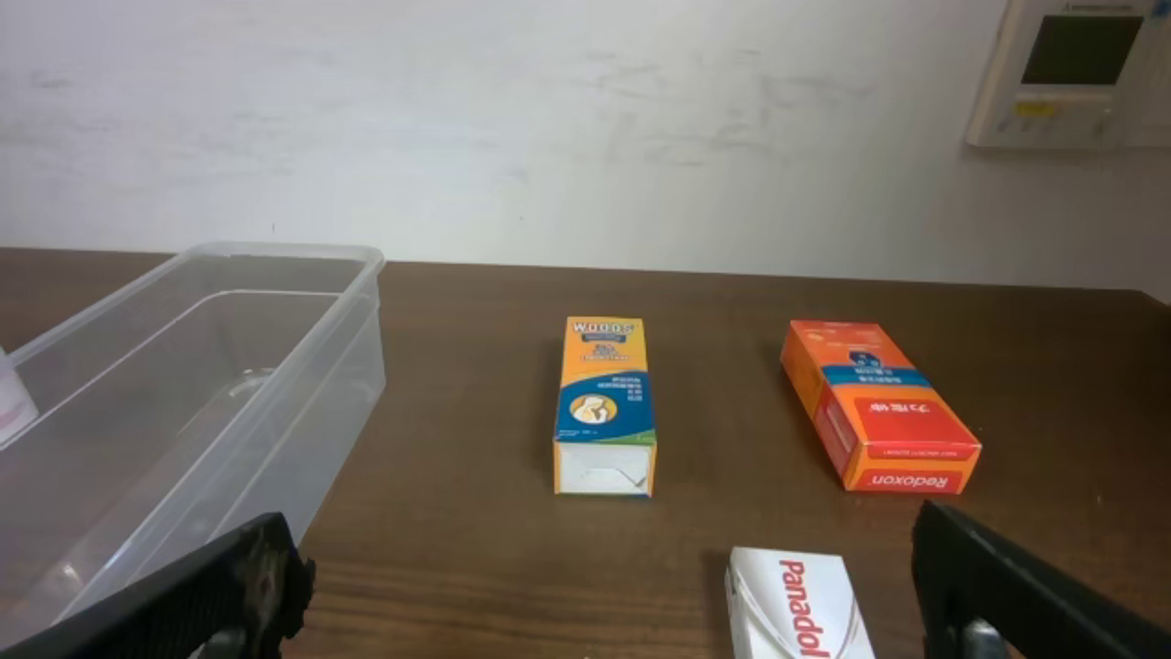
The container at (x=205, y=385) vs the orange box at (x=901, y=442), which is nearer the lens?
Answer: The orange box is closer to the camera.
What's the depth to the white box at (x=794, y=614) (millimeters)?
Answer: 246 millimeters from the camera.
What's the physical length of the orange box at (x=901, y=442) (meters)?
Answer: I'd guess 0.147 meters.
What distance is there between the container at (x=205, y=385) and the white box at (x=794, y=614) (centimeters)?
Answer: About 38.9 centimeters, straight-line.
